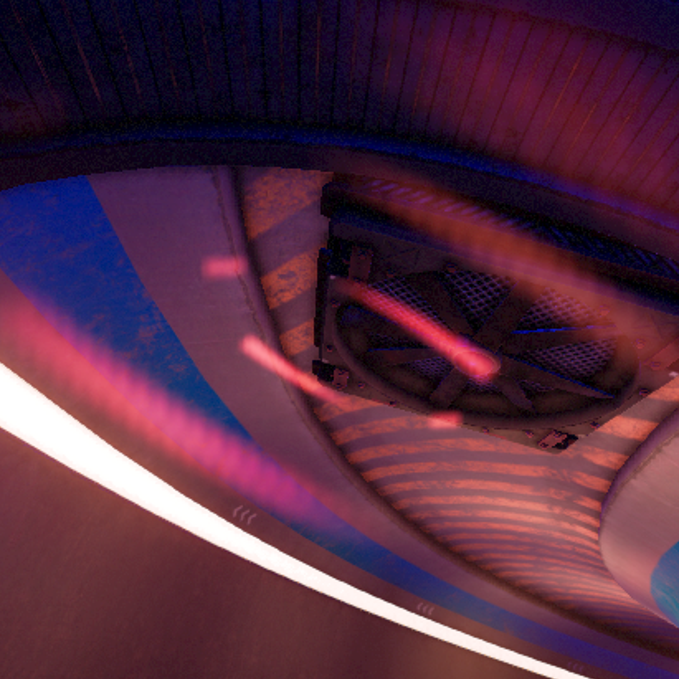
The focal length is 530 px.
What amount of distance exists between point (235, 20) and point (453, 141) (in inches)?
104

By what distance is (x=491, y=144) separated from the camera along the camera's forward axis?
6.12m

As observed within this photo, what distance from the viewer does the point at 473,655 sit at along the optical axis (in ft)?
101

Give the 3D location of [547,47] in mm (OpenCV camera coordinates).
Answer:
(1982, -2769, 5072)

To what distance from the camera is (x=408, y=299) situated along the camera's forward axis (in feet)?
29.7

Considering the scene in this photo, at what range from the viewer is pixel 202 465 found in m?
14.4

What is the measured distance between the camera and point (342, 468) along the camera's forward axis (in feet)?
58.0

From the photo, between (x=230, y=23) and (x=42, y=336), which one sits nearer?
(x=230, y=23)

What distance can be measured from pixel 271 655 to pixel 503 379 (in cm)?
1609

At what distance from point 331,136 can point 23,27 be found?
3.09 m

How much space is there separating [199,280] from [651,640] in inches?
1566

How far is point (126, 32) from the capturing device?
5.23 metres

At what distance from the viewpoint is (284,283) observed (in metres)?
10.0

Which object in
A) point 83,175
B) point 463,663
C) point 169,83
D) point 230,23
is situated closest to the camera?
point 230,23

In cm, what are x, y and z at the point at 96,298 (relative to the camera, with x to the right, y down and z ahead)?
(-397, -66, 877)

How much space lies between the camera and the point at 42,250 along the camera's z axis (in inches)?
294

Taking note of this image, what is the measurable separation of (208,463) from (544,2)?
13.0 meters

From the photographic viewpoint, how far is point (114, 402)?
10687mm

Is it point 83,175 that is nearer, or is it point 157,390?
point 83,175

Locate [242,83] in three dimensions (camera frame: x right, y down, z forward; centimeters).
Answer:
(-104, -275, 580)

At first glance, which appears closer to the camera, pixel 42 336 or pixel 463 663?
pixel 42 336

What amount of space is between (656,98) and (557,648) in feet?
125

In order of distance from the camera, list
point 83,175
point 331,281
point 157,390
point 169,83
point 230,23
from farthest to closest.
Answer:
point 157,390 → point 331,281 → point 83,175 → point 169,83 → point 230,23
